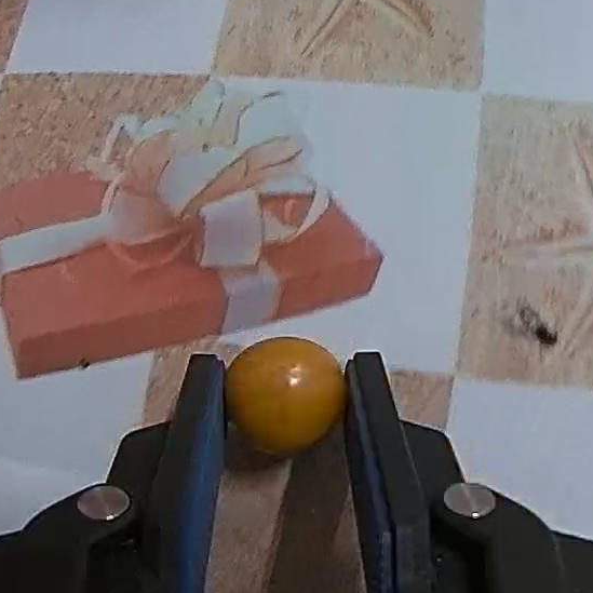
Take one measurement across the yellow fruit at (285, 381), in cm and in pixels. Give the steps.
Real size ≈ 2.1 cm
Edges: (285, 337), (285, 454)
Size in the image = 454 - 337 = 117 px
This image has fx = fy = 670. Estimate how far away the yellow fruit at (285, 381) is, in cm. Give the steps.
Depth = focal length · real size / size in the image = 670 · 2.1 / 117 = 12.0 cm
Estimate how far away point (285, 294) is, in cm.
14.5
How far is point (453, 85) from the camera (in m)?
0.149
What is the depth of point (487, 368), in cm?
13.1
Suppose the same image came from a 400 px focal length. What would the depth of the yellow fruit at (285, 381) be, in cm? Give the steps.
Depth = focal length · real size / size in the image = 400 · 2.1 / 117 = 7.2 cm
